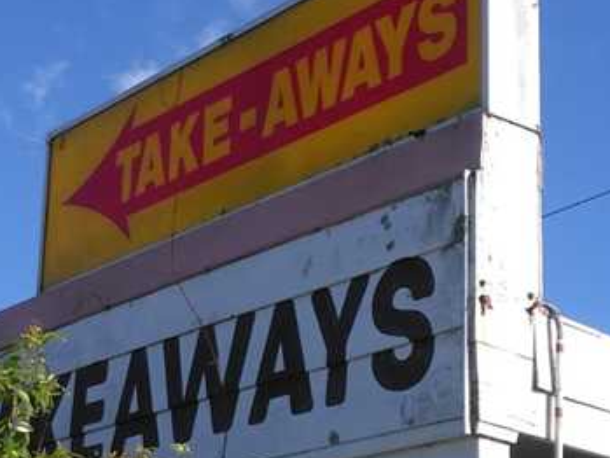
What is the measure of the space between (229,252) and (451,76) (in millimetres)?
1396

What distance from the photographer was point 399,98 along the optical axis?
651 cm

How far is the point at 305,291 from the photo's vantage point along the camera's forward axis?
6371 mm

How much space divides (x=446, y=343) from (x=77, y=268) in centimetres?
323

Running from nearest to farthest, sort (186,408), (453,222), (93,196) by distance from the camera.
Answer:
(453,222) < (186,408) < (93,196)

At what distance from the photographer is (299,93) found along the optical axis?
7.10 metres

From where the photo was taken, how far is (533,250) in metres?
5.84

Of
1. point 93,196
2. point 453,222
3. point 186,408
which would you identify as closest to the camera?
point 453,222

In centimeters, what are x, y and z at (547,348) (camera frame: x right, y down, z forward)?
(94, 47, 572)

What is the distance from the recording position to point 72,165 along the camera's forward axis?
8662 mm

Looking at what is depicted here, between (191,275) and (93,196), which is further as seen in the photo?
(93,196)

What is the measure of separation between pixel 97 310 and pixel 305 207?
1.58 meters

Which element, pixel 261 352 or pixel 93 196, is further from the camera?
pixel 93 196

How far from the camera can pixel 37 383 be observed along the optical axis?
5939 millimetres

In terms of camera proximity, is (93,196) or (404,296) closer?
(404,296)

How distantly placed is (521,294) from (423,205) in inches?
21.2

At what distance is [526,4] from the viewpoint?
6.31m

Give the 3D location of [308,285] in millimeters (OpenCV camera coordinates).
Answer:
(15, 246, 6361)

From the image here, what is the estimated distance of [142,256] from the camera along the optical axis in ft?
24.9

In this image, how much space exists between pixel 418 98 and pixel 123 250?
2213 mm

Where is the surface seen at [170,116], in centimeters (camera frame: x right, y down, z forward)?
(-72, -61, 790)

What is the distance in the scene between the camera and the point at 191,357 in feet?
22.7

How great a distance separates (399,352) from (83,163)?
3.36m
